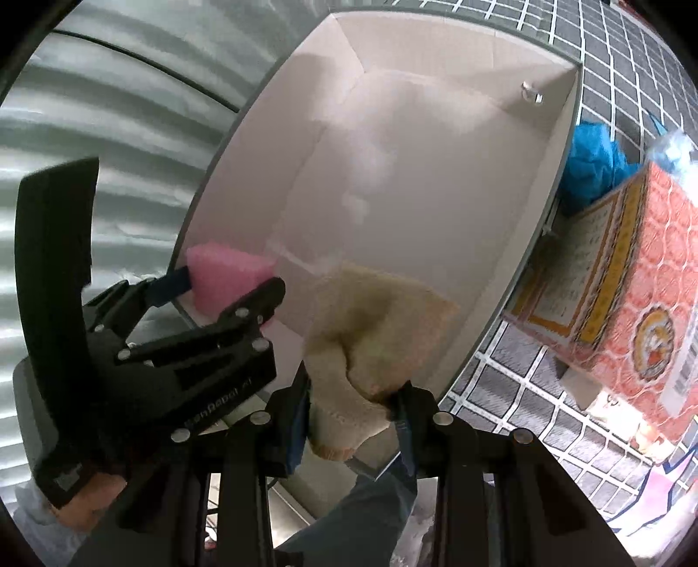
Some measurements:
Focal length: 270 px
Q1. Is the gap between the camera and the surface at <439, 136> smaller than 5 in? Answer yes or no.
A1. no

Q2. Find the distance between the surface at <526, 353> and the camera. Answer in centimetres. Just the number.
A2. 39.5

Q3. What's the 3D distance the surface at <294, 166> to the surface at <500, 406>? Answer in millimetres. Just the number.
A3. 507

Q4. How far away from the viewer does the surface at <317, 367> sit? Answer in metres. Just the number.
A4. 0.094

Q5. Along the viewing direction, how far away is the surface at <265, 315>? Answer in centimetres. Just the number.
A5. 14.8

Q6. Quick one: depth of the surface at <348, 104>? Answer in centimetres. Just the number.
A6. 21.5

